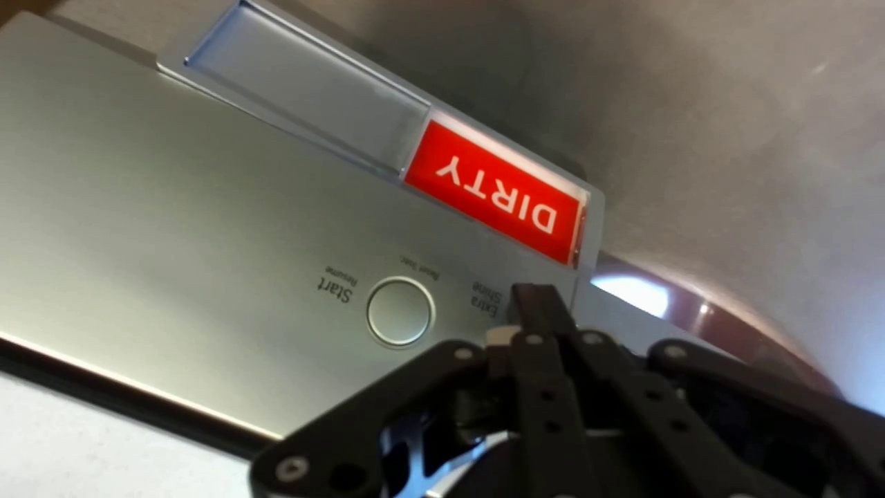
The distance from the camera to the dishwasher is 6 in.
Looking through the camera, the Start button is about 6 in away.
